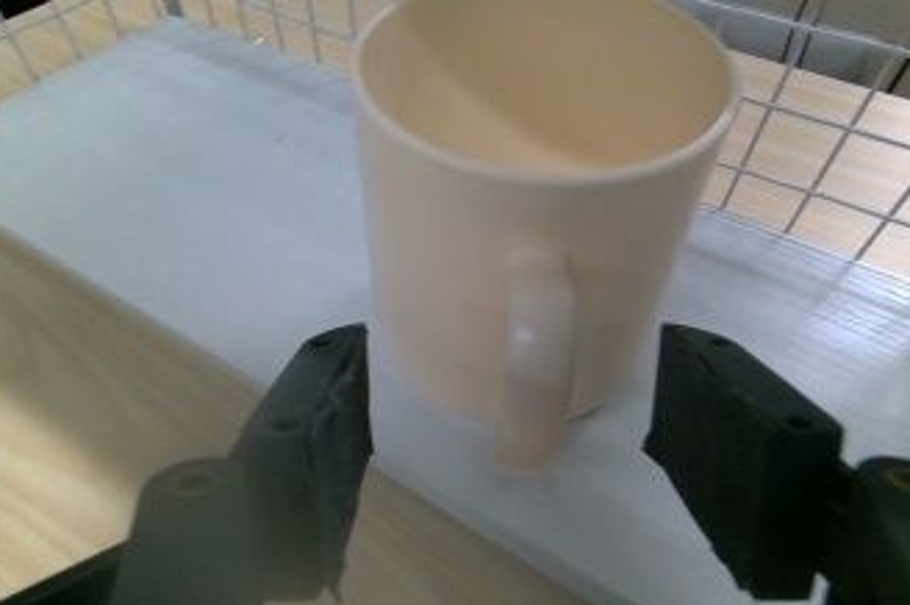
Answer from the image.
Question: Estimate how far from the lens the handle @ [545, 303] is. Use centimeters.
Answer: 10.9

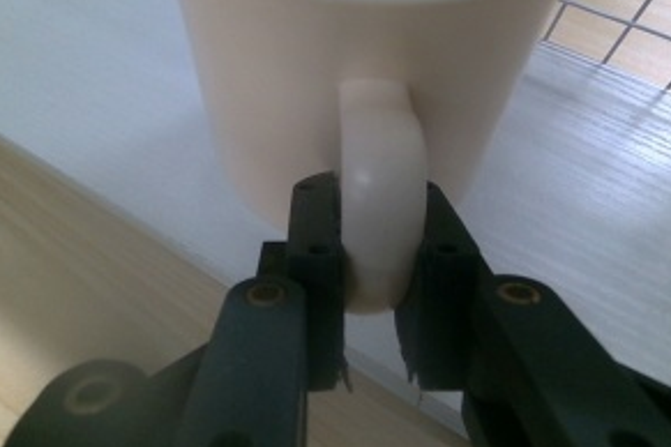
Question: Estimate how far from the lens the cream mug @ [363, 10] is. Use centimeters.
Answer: 7.0

